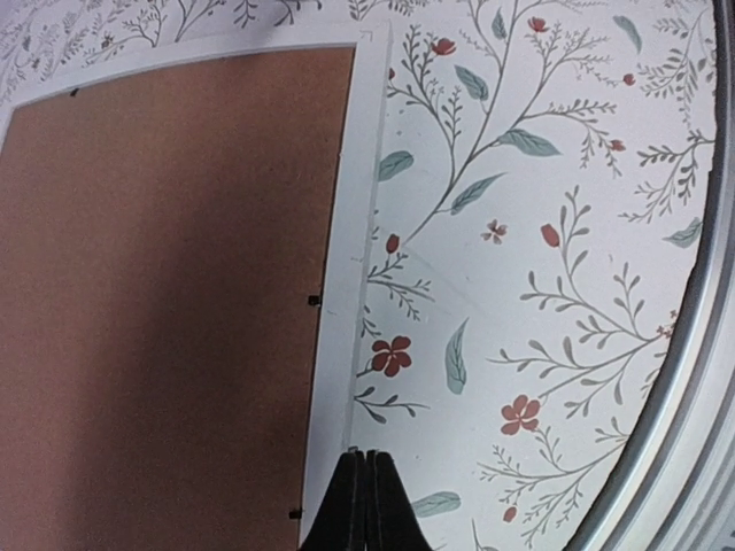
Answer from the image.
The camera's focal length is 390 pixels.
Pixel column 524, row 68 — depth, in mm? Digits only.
167
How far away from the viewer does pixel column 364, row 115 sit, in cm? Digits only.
17.7
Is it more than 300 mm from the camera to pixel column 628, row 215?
no
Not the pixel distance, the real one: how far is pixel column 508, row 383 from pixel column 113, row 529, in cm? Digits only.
24.7
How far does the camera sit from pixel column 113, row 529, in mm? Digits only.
172
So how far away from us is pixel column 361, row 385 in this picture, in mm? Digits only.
166
